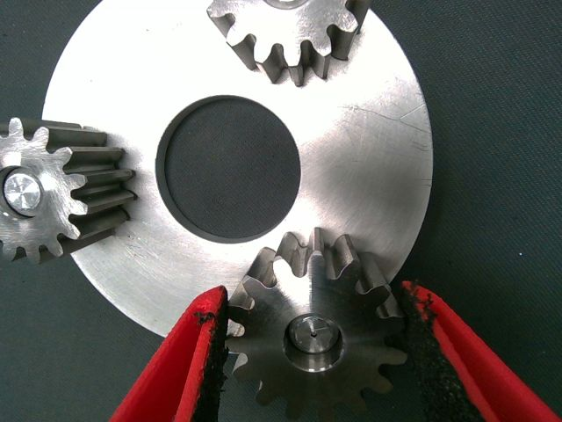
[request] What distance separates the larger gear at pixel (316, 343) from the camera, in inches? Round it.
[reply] The depth is 4 inches.
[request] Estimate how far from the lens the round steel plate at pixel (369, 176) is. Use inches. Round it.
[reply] Somewhere near 4 inches.
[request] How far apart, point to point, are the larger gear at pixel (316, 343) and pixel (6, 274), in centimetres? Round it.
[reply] It comes to 13 centimetres.
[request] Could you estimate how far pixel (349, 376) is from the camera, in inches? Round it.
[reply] 3 inches.
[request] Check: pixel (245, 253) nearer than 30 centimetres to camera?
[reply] yes
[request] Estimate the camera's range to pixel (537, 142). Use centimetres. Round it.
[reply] Roughly 12 centimetres.
